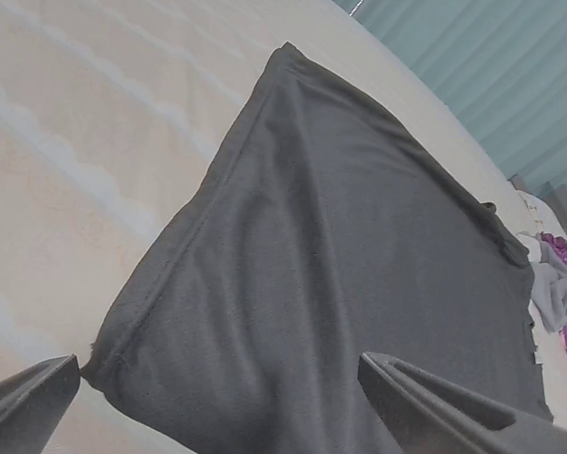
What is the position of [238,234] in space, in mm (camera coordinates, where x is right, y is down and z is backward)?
(-24, 4, -163)

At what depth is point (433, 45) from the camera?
1.34 meters

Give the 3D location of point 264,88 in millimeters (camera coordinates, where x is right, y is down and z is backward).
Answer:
(-15, -128, -267)

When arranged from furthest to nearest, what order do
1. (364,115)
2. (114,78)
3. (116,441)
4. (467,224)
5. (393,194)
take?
1. (467,224)
2. (364,115)
3. (393,194)
4. (114,78)
5. (116,441)

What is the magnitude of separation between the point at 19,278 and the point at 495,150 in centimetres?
202.7

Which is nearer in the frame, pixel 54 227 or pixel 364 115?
pixel 54 227

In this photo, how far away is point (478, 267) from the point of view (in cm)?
39.3

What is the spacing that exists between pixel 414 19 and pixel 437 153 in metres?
1.17

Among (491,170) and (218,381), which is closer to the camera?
(218,381)

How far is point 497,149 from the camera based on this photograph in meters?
1.56

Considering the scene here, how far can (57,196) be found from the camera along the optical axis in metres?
0.12

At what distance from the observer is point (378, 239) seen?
249 mm

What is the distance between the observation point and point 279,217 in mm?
189

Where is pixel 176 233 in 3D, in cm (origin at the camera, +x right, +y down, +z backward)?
(-5.2, 0.3, -14.2)

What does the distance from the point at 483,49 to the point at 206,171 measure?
5.669 ft

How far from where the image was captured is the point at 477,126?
1.52 meters

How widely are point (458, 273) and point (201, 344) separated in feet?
1.03

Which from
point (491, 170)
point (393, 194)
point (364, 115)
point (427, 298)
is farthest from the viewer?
point (491, 170)

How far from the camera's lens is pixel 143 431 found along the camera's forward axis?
0.10 metres

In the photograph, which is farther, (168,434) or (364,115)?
(364,115)

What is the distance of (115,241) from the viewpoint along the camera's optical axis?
0.12 m

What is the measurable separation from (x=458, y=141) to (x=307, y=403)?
976 millimetres

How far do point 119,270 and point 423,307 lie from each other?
23.1 cm
